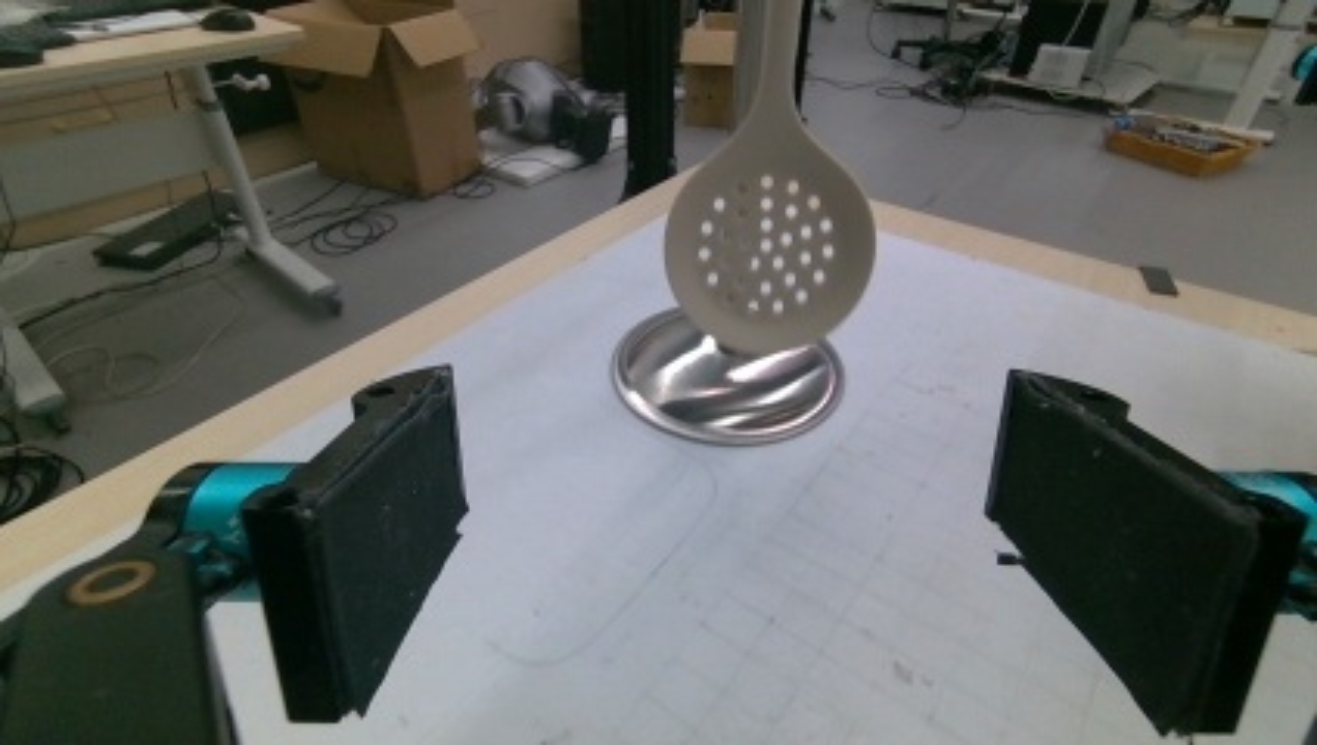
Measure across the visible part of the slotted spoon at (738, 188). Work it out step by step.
Real size ≈ 7.8 cm
Edge pixels: (671, 211), (830, 157)
Size in the image = √((830 - 671)² + (211 - 157)²) = 168 px
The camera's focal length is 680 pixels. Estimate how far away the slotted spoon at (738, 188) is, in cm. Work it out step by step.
Depth = focal length · real size / size in the image = 680 · 7.8 / 168 = 31.6 cm
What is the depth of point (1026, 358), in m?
0.447
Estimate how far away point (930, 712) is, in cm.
26.2
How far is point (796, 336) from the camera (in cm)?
33.8
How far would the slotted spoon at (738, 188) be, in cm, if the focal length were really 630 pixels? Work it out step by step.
Depth = focal length · real size / size in the image = 630 · 7.8 / 168 = 29.2 cm
